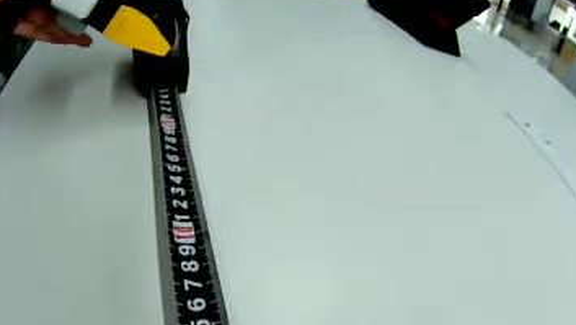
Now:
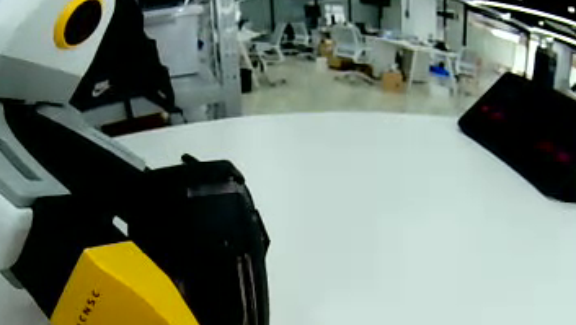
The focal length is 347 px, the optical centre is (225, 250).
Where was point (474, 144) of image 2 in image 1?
[379, 16]
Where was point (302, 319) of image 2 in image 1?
[214, 67]
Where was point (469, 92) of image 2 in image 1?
hidden
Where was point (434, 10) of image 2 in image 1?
out of view
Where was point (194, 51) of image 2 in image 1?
out of view
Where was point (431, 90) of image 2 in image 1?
out of view
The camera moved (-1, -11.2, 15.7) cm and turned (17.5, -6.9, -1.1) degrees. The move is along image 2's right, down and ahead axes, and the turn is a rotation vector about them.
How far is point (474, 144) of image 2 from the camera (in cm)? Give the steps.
Match in image 1: (379, 16)
Lens distortion: too large to triangulate
Depth ≈ 36.3 cm
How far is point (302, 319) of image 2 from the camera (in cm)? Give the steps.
Match in image 1: (214, 67)
Lens distortion: too large to triangulate
Depth ≈ 17.4 cm
